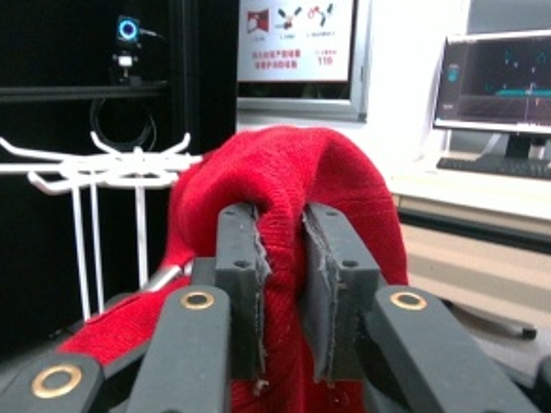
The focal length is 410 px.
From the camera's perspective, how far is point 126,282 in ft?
5.572

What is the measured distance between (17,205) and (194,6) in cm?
90.5

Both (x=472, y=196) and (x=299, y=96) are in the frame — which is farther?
(x=299, y=96)

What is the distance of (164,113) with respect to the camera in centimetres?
151.3

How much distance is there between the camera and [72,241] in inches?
57.89

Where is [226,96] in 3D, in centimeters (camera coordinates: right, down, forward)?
(-18.5, -41.1, 151.9)

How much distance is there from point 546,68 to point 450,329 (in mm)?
1697

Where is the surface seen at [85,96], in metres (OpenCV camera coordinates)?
(-0.596, -0.345, 1.236)

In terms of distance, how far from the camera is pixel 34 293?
1407mm

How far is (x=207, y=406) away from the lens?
48 millimetres

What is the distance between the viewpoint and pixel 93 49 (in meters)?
1.319

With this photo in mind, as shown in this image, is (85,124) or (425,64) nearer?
(85,124)

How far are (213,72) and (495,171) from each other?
41.45 inches

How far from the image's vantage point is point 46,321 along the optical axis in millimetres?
1468

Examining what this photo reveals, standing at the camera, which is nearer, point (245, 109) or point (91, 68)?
point (91, 68)

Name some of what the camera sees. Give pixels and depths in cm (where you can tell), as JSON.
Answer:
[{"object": "red cap", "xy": [286, 186]}, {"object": "monitor", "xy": [540, 77], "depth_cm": 145.1}]

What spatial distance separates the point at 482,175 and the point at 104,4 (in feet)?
4.597

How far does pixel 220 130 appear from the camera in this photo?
5.112 feet
